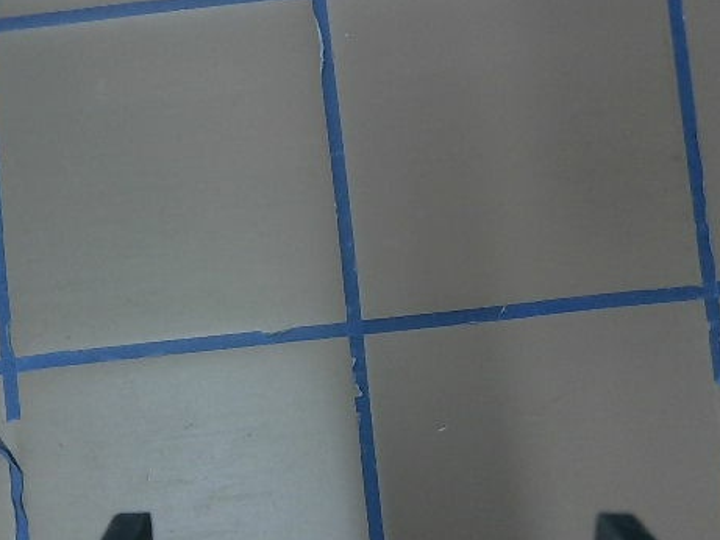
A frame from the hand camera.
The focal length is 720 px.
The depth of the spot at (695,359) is 19.7in.
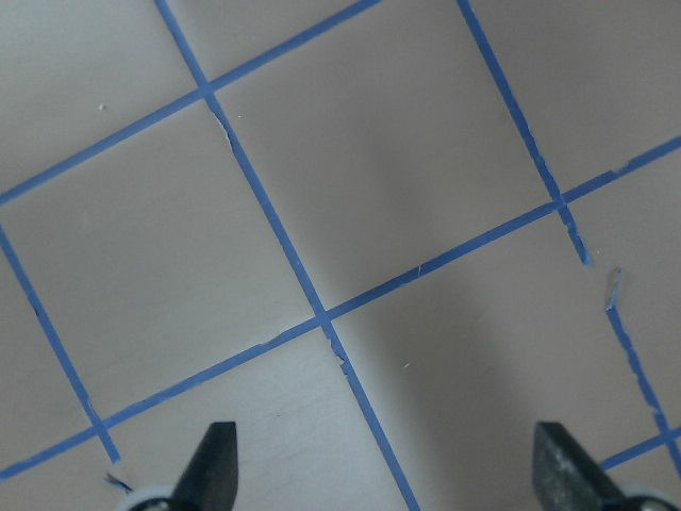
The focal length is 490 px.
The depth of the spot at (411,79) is 18.5in.
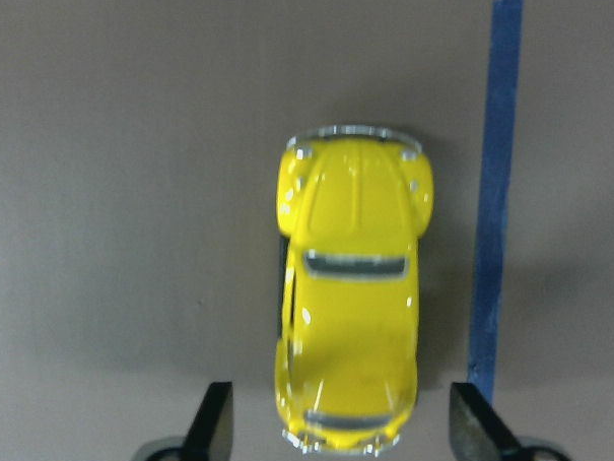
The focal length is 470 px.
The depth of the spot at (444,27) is 6.5in.
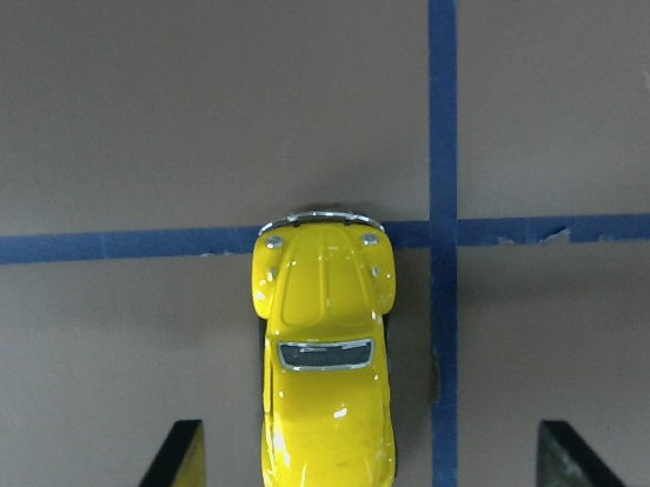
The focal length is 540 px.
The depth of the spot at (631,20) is 7.0in.
